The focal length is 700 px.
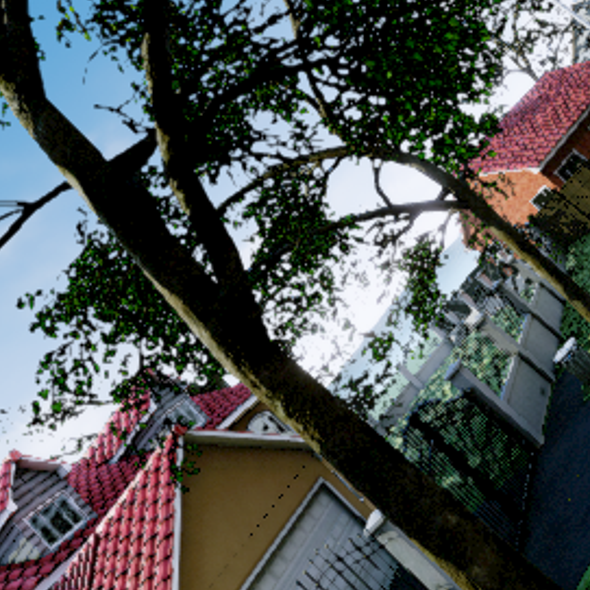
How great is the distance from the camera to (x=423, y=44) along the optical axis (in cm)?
817

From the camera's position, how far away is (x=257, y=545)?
1523 centimetres

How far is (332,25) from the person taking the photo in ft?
25.7

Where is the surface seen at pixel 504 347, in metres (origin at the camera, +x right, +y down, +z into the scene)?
(5.71, 1.28, 19.02)

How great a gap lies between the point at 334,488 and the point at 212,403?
1147 cm

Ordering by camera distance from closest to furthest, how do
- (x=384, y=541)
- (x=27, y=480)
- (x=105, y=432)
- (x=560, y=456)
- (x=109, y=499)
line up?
(x=384, y=541) → (x=560, y=456) → (x=27, y=480) → (x=109, y=499) → (x=105, y=432)

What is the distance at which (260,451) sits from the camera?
1718cm

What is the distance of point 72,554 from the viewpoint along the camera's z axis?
1995cm

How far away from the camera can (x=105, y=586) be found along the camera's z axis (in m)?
15.4

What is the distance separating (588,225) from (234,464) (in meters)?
20.2

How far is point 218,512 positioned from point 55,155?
10.1 m

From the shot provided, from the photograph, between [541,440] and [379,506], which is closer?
[379,506]

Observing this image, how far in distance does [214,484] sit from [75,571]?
4180mm

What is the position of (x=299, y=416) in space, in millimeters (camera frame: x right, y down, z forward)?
(69, 1025, 6599)

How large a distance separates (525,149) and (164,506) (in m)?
27.2

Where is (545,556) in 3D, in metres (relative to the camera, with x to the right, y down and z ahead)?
(3.94, 3.92, 11.48)

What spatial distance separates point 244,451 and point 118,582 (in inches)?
139

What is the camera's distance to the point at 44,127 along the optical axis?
22.8 feet

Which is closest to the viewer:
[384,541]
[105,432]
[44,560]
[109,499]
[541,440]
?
[384,541]

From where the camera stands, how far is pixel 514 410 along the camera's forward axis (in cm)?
1630

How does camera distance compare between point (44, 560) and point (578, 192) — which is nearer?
point (44, 560)

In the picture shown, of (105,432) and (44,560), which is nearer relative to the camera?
(44,560)

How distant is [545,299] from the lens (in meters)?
24.3
